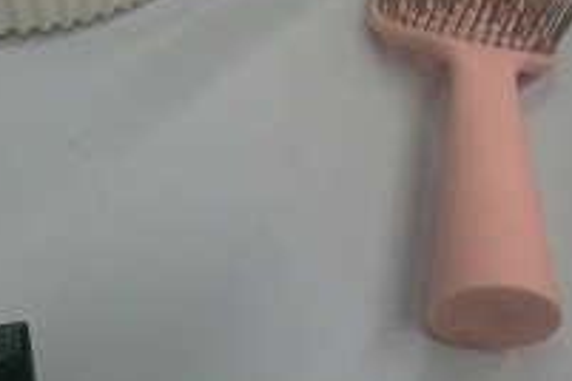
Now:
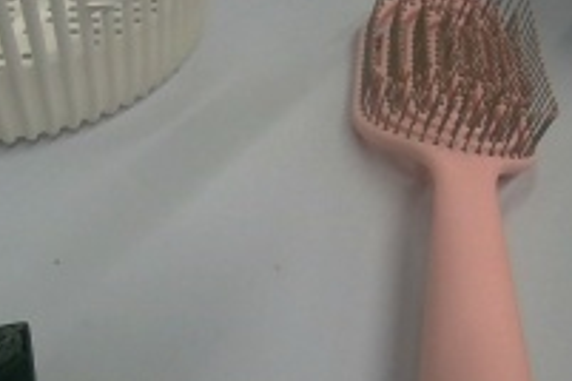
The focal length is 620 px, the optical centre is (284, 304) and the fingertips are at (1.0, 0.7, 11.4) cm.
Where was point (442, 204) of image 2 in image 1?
[461, 94]
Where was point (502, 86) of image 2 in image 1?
out of view
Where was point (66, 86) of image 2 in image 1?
out of view
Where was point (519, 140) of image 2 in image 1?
[539, 38]
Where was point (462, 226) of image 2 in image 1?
[481, 110]
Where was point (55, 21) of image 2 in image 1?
out of view
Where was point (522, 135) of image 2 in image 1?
[542, 32]
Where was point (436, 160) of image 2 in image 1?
[455, 52]
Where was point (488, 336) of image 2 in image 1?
[507, 206]
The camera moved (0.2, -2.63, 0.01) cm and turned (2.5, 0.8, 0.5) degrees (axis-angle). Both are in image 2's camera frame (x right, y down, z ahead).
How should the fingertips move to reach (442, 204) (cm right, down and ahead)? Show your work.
In image 1: (461, 94)
Lens distortion: small
Without the rotation = (461, 94) rotated by (-2.5, -0.8, -0.5) degrees = (448, 123)
Parallax in y = 123 - 204 = -81 px
Pixels from centre = 123 - 304 = -181 px
Depth = (focal length * move down - pixels from centre * move ahead) / parallax = (620 * (-2.63) - (-181) * 0.01) / (-81) = (-1630.6 - (-1.81)) / (-81) = -1628.79 / (-81) = 20.1 cm
Right of the camera = (x - centre x) * depth / focal length = (442 - 284) * 20.1 / 620 = 5.1 cm
Down from the camera = (y - centre y) * depth / focal length = (204 - 304) * 20.1 / 620 = -3.2 cm
Offset = (right, down, depth) - fingertips = (5.1, -3.2, 20.1) - (1.0, 0.7, 11.4) = (4.1, -3.9, 8.7) cm
Between the fingers? no
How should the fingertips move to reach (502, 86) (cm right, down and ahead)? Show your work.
In image 1: out of view, so can't triangulate
Estimated depth ≈ 24.8 cm
Right of the camera = (x - centre x) * depth / focal length = (502 - 284) * 24.8 / 620 = 8.7 cm
Down from the camera = (y - centre y) * depth / focal length = (86 - 304) * 24.8 / 620 = -8.7 cm
Offset = (right, down, depth) - fingertips = (8.7, -8.7, 24.8) - (1.0, 0.7, 11.4) = (7.7, -9.4, 13.4) cm
Between the fingers? no
